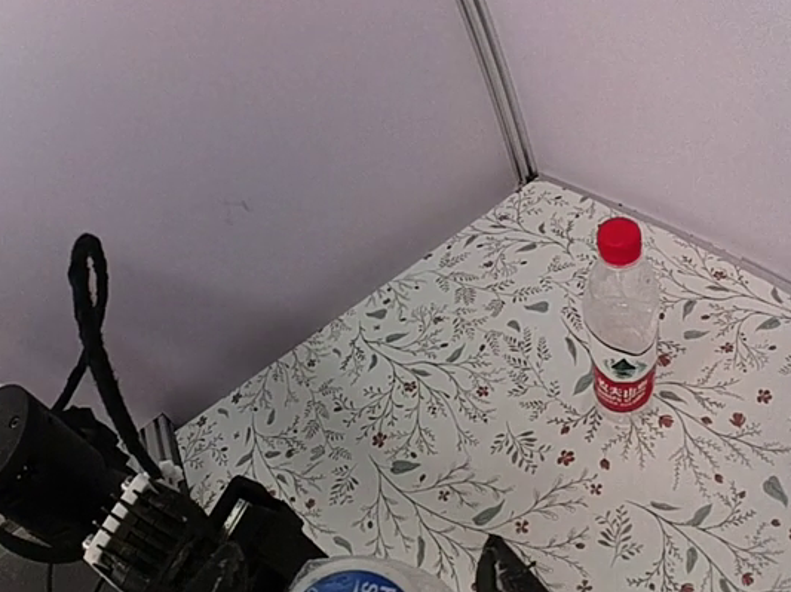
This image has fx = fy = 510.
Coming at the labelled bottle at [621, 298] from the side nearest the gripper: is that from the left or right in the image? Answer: left
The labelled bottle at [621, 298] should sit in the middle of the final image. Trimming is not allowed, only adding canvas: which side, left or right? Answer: right
